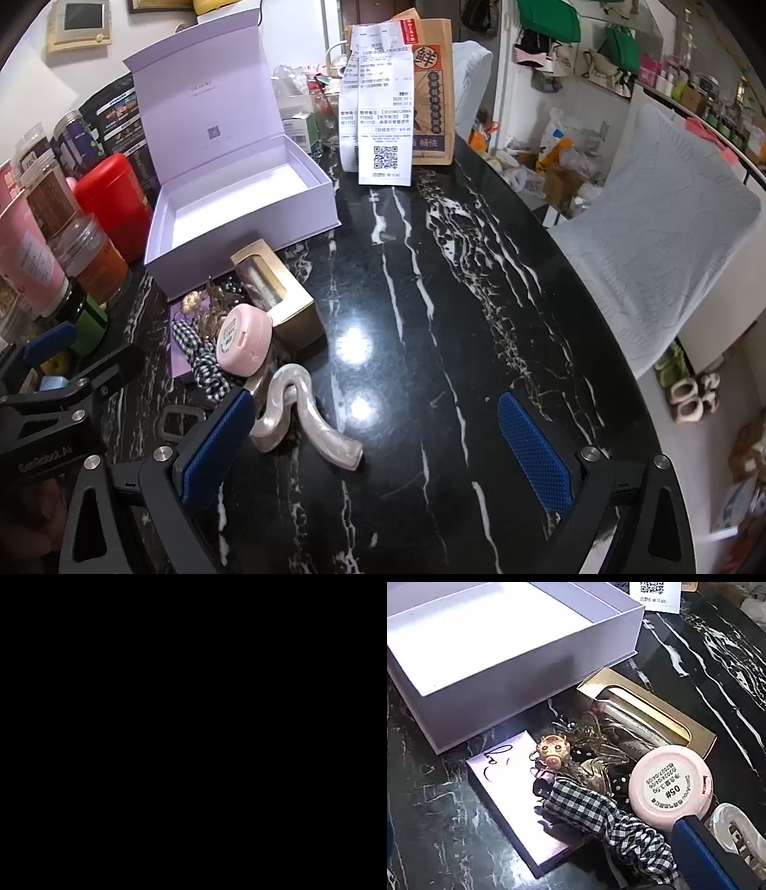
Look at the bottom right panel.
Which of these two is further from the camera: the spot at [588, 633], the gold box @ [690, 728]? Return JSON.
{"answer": "spot at [588, 633]"}
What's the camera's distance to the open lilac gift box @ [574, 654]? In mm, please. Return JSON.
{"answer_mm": 270}
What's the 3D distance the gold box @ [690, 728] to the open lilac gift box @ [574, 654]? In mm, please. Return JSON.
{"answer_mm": 111}
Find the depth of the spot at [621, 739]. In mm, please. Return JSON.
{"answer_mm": 233}
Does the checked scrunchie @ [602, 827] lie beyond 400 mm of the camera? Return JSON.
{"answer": false}
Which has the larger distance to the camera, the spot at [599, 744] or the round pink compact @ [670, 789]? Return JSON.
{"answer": "spot at [599, 744]"}
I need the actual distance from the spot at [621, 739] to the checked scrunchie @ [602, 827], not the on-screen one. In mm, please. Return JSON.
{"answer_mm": 75}
